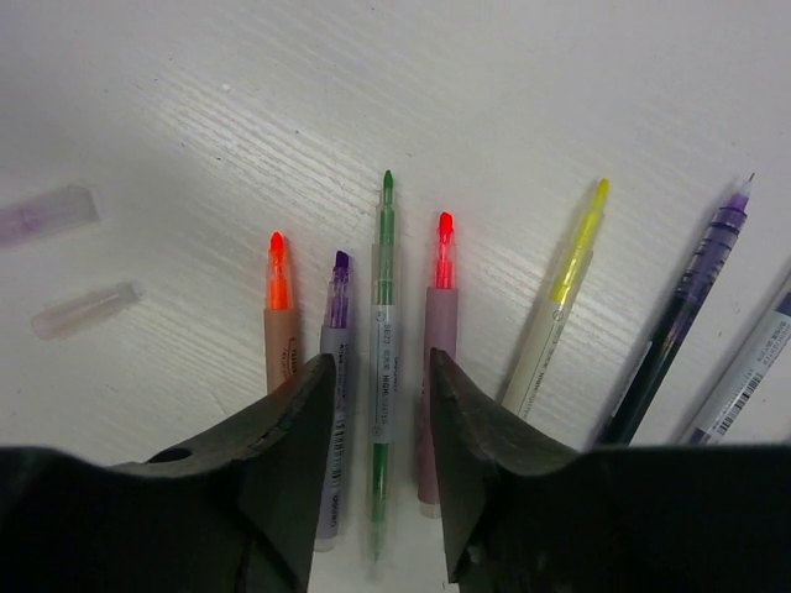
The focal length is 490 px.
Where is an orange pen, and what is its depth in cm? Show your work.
Position in the image: (281, 318)
Opposite edges: (263, 312), (296, 311)
Size in pixels = √((296 - 263)² + (312 - 311)²) = 33 px
Physical size ≈ 1.1 cm
Depth = focal length · physical size / size in pixels = 490 · 1.1 / 33 = 16.3 cm
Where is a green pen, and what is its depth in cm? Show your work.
Position in the image: (383, 363)
Opposite edges: (382, 552), (385, 172)
Size in pixels = √((385 - 382)² + (552 - 172)²) = 380 px
Physical size ≈ 13.7 cm
Depth = focal length · physical size / size in pixels = 490 · 13.7 / 380 = 17.7 cm
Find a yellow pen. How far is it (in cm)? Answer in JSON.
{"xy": [566, 281], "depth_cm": 16.5}
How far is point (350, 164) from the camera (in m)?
0.167
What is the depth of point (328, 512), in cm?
17.2
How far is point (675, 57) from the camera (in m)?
0.163
